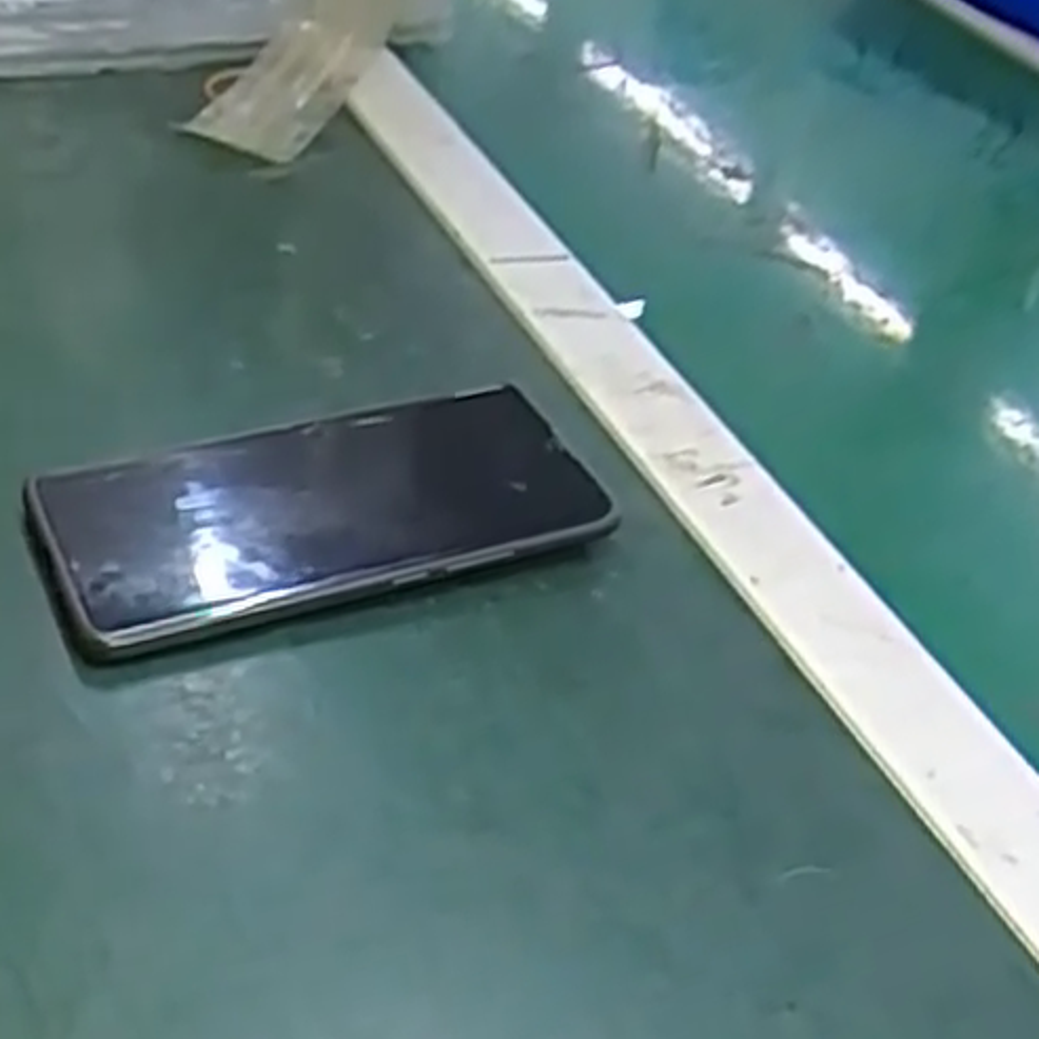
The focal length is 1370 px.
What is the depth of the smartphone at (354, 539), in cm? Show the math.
Edges: (49, 580), (567, 450)
Physical size across the line of sight ≈ 15.9 cm
Apparent size = √((567 - 49)² + (580 - 450)²) = 534 px
Distance = focal length · physical size / apparent size = 1370 · 15.9 / 534 = 40.8 cm
